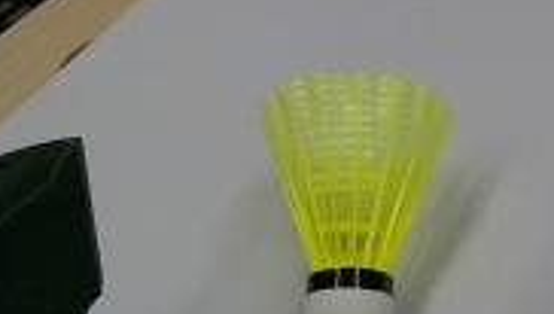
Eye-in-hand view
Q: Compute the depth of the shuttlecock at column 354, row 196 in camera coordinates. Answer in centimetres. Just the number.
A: 19.6
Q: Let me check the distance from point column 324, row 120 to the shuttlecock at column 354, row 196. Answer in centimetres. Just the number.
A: 2.5
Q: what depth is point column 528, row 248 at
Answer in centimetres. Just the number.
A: 21.1
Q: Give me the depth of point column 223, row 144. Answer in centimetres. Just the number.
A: 27.9
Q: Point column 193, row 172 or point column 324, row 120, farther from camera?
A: point column 193, row 172
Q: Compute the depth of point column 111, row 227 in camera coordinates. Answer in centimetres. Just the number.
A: 26.1
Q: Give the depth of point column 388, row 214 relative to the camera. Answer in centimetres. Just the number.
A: 19.7
